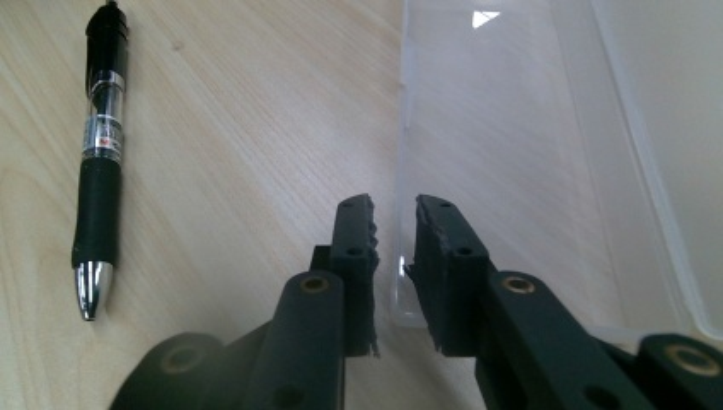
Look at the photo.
Q: Give me the depth of the pen at x=101, y=161. (in centimetres) A rough figure will do. Just the number.
A: 13
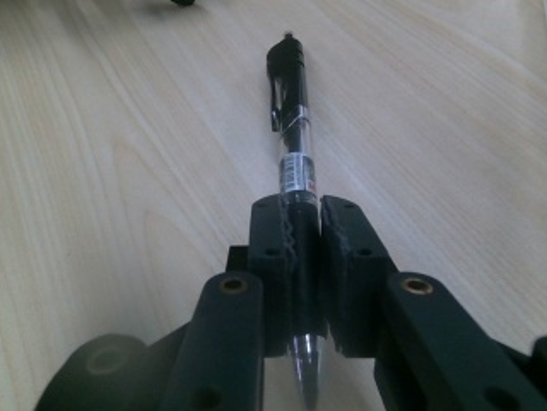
Q: Give me the depth of the black pen at x=291, y=129. (in centimetres) A rough figure will do. Just the number.
A: 13
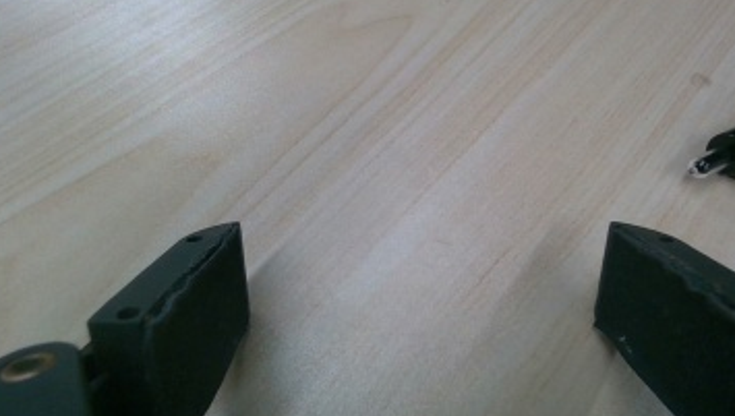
Q: Give me the depth of the tabletop at x=355, y=127. (in centimetres) A rough figure will do. Just the number.
A: 13
